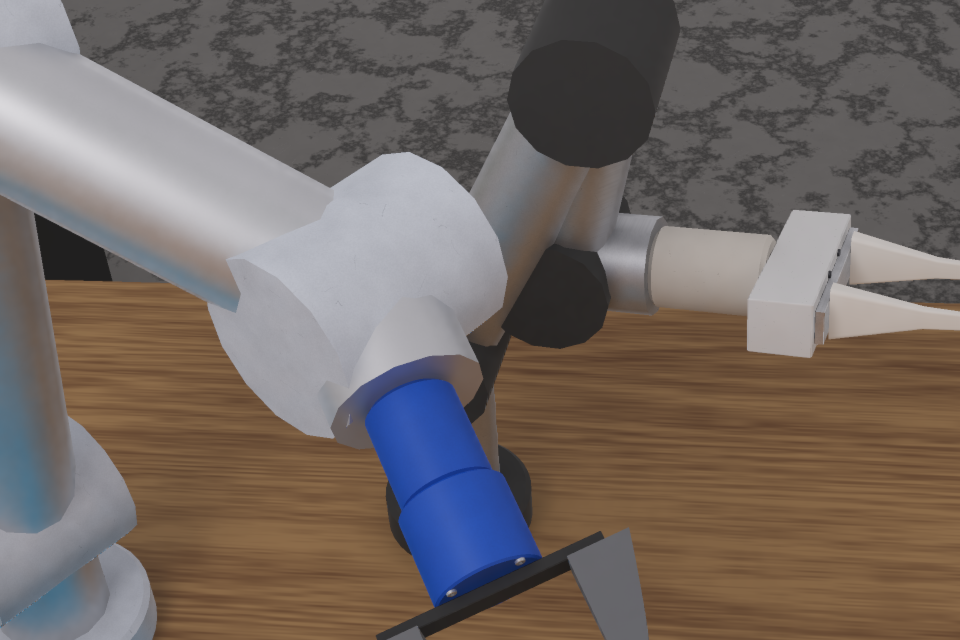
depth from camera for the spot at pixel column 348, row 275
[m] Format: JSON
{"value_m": 0.731}
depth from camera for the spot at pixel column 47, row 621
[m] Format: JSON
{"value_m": 1.071}
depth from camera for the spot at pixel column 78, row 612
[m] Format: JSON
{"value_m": 1.081}
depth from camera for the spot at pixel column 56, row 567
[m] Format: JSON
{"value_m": 1.027}
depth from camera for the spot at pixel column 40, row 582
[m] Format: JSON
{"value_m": 1.023}
